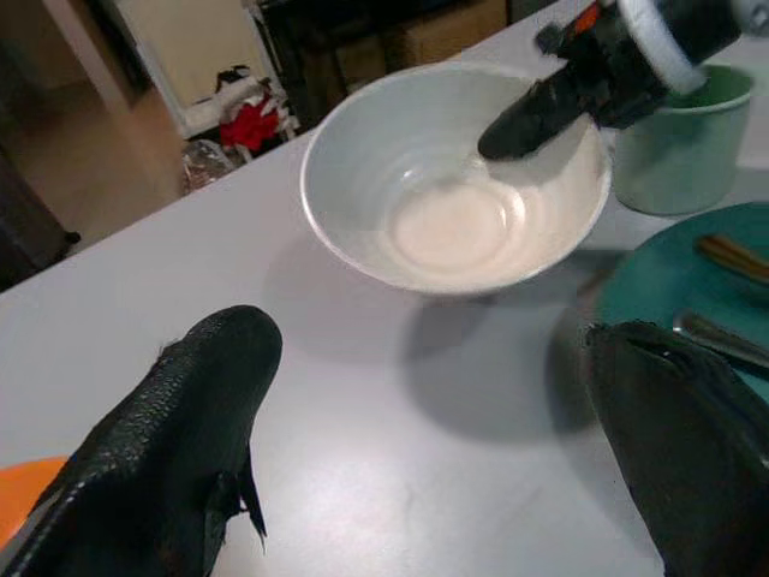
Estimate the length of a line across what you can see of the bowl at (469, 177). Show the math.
True size ≈ 15.3 cm
Edge pixels: (302, 177), (609, 177)
Apparent size = 609 − 302 = 307 px
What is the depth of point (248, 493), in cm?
8.0
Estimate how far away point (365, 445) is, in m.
0.256
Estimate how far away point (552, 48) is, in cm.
24.5
